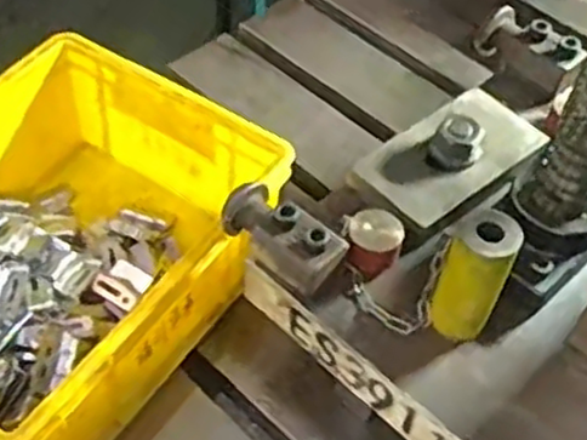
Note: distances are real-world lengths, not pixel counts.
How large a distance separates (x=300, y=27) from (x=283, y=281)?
481 millimetres

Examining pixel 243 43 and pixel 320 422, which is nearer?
pixel 320 422

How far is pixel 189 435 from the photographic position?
0.66 meters

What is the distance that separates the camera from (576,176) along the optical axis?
0.58m

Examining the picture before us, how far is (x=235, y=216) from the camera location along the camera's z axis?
0.62 metres

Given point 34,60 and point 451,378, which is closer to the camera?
point 451,378

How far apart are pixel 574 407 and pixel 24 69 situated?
21.13 inches

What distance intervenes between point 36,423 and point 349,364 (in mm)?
216

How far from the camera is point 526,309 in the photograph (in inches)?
24.15

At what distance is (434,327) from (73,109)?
16.42 inches

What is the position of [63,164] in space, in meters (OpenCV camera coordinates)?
(-0.227, -0.055, 0.831)

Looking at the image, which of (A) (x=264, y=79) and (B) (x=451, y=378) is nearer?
(B) (x=451, y=378)

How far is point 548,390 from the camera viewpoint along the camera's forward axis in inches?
22.53

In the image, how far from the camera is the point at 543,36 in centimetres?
75.9

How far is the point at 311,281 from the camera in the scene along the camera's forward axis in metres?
0.59

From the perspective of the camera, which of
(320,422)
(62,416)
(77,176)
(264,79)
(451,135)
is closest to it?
(62,416)

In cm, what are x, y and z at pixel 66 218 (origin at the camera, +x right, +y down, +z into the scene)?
(-21.1, -0.1, 77.9)

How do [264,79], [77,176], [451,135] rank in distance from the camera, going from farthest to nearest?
[264,79] → [77,176] → [451,135]

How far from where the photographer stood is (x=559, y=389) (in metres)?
0.57

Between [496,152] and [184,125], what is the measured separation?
0.27 metres

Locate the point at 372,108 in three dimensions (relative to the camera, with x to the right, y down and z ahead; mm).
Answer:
(87, -123, 952)

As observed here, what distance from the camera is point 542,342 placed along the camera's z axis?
1.976ft

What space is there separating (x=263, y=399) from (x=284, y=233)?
19.4cm
